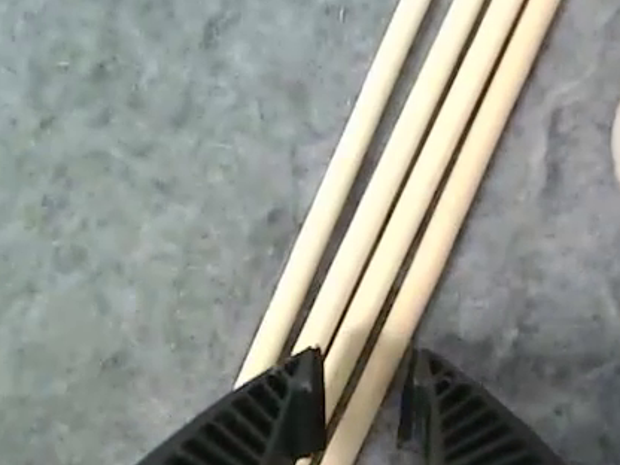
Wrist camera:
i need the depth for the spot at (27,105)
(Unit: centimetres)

The distance between the lens and the spot at (27,105) is 17.8 cm.

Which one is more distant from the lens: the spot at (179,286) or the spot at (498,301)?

Of the spot at (179,286) and the spot at (498,301), the one sitting further away is the spot at (179,286).

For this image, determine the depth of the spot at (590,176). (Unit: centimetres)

In this image, the depth of the spot at (590,176) is roughly 12.5 cm.

